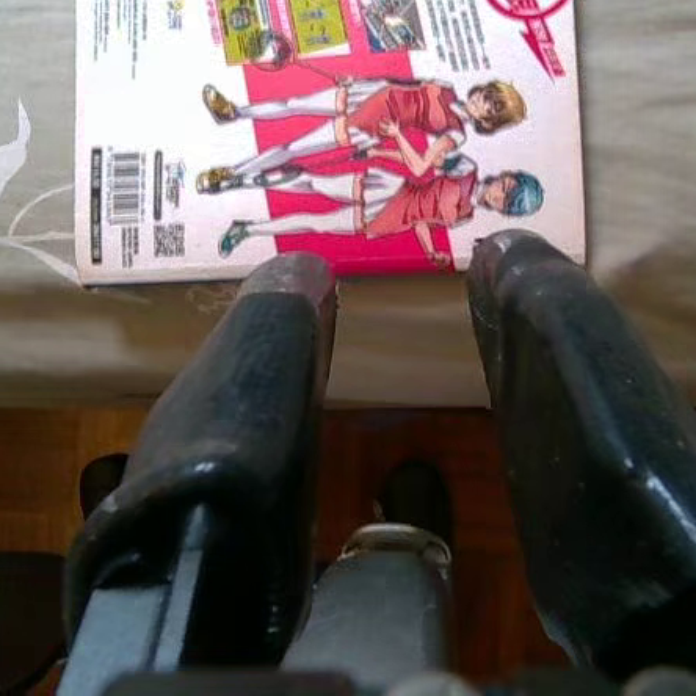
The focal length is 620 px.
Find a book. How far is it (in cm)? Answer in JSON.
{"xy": [356, 104], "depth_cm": 26.0}
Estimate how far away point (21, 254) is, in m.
0.28
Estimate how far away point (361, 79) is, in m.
0.26
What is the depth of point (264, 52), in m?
0.27
